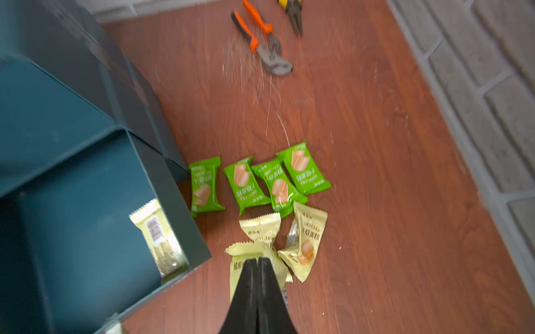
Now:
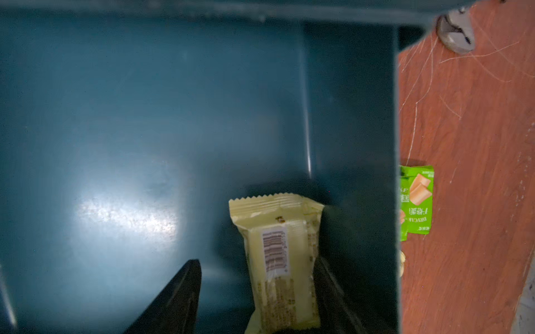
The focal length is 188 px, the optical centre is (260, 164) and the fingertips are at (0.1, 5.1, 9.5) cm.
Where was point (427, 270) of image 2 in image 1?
[354, 213]
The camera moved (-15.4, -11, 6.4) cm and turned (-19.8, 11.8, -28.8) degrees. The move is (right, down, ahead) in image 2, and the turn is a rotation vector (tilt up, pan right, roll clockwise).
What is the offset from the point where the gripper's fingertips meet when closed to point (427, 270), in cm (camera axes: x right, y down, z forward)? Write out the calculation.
In image 1: (354, 213)
Lens distortion: small
Corrected for the turn = (354, 213) rotated by (19.8, -11.8, 28.8) degrees = (292, 174)
Disparity in x = 292 - 427 = -135 px
Pixels from centre = 292 - 260 = 32 px
Depth = (focal length * move right - pixels from centre * move ahead) / disparity = (188 * (-15.4) - 32 * 6.4) / (-135) = (-2895.2 - 204.8) / (-135) = -3100 / (-135) = 23.0 cm
Right of the camera: about 20.5 cm
Down from the camera: about 12.1 cm
Offset = (right, down, depth) - fingertips = (20.5, 12.1, 23.0) - (0.1, 5.1, 9.5) = (20.4, 7.0, 13.5) cm
Would the fingertips close on that exact spot? no
